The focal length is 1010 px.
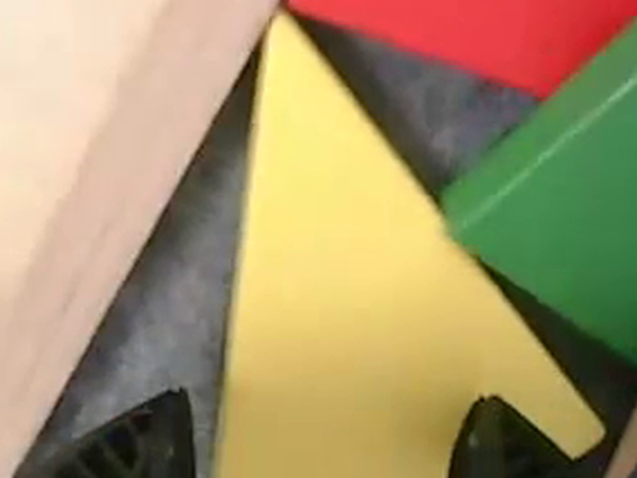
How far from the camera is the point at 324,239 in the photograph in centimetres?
11.7

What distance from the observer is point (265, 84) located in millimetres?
111

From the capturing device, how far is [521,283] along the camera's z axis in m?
0.121

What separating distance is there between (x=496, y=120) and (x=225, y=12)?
3.8 centimetres

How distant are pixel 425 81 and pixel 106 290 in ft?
0.148

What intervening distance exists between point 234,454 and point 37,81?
0.051 metres

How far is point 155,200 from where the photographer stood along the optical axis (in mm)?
111

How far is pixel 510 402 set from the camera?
127 millimetres

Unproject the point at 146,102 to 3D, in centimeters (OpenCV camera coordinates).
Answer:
(-1.8, -1.5, 10.8)

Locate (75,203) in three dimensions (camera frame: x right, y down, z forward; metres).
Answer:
(-0.027, -0.004, 0.111)

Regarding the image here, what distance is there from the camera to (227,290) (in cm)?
12.8

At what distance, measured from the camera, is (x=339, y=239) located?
117mm

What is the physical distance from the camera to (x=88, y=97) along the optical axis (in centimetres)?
11.4

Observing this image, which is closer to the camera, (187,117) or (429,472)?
(187,117)

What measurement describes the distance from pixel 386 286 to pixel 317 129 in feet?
0.069
